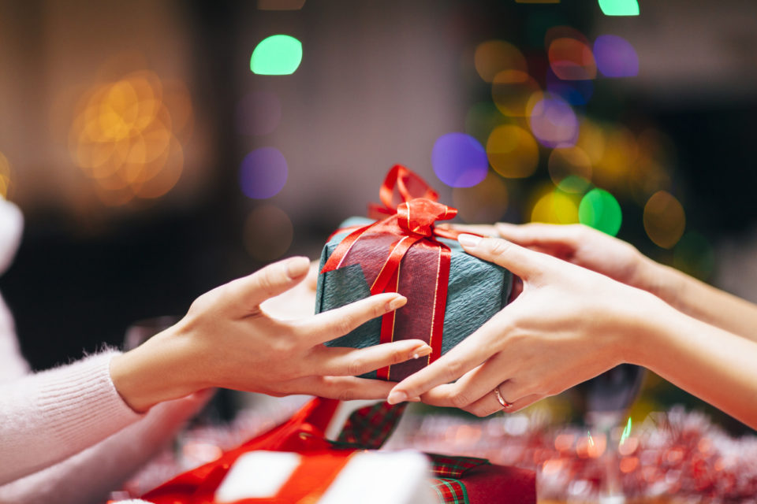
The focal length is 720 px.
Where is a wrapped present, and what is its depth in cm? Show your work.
Pixel: (410, 273)
Edge pixels: (358, 218), (462, 338)
Size in pixels = sqrt((462 - 358)**2 + (338 - 218)**2) = 159 px
Real size ~ 9.0 cm
Depth = focal length * real size / size in pixels = 720 * 9.0 / 159 = 40.8 cm
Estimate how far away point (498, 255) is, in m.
0.402
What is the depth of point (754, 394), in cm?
38.3
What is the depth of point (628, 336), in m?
0.393
